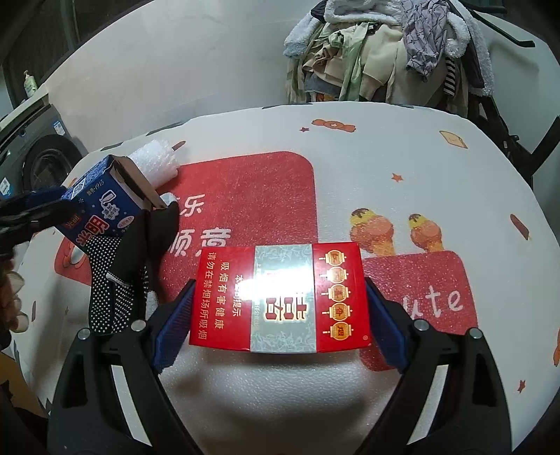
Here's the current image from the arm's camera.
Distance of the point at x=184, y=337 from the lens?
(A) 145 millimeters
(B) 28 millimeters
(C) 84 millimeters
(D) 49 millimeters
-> (C)
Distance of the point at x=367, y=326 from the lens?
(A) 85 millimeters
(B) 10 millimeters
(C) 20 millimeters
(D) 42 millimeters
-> (A)
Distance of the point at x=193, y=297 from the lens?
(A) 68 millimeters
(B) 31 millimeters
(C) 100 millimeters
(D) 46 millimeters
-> (C)
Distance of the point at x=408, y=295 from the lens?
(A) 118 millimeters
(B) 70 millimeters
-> (A)
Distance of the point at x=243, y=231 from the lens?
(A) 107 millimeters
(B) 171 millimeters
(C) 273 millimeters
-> (B)
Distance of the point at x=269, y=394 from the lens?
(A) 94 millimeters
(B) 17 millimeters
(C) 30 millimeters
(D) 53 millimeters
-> (A)
